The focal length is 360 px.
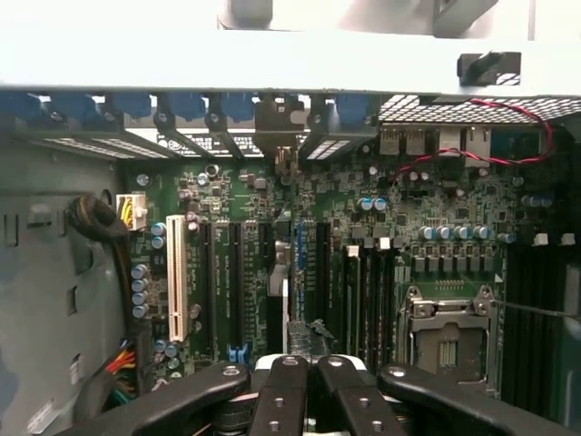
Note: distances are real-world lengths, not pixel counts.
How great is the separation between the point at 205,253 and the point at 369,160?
132mm

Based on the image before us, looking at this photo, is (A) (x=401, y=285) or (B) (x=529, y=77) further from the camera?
(A) (x=401, y=285)

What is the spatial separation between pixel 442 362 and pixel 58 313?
0.255 meters

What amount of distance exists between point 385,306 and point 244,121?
0.589 ft

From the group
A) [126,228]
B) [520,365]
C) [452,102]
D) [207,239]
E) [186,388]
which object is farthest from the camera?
[520,365]

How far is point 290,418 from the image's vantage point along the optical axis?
0.078 meters

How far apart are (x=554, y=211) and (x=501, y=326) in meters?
0.094

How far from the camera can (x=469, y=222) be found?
10.29 inches

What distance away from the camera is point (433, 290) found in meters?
0.263

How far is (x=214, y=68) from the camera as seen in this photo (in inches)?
3.94

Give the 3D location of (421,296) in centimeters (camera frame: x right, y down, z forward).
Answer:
(9.7, 5.5, 26.3)

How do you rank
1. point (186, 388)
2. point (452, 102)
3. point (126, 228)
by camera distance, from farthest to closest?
point (126, 228)
point (452, 102)
point (186, 388)

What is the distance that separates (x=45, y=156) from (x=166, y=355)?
15.2 centimetres

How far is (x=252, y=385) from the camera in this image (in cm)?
9.9

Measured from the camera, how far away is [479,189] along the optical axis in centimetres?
26.0

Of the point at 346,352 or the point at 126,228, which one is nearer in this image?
the point at 126,228

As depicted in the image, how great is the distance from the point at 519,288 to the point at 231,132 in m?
0.246

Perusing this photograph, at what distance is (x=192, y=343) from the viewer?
25.7 centimetres

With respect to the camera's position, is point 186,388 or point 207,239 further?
point 207,239

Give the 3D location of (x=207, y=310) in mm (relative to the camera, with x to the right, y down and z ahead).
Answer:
(-58, 62, 253)

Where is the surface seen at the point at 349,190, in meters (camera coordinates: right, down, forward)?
(0.043, -0.023, 0.256)

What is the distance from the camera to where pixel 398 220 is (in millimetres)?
258

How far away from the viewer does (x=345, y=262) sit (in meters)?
0.255
